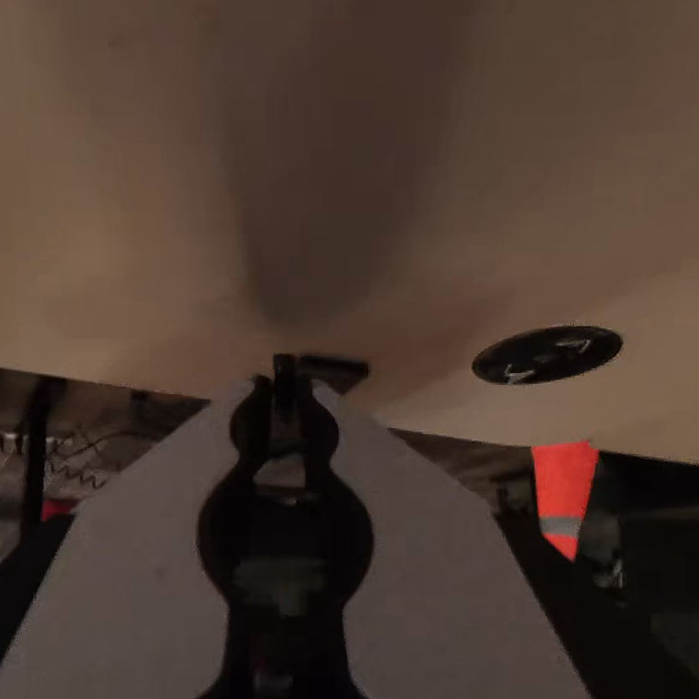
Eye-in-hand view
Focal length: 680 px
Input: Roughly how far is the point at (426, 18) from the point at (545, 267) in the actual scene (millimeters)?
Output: 64 millimeters
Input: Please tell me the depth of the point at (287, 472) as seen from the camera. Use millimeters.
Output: 2115 millimeters
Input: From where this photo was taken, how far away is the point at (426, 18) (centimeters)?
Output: 8 centimeters
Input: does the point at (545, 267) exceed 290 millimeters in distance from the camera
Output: no
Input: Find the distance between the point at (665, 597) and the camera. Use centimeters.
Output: 72 centimeters
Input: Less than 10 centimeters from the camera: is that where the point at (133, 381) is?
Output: no
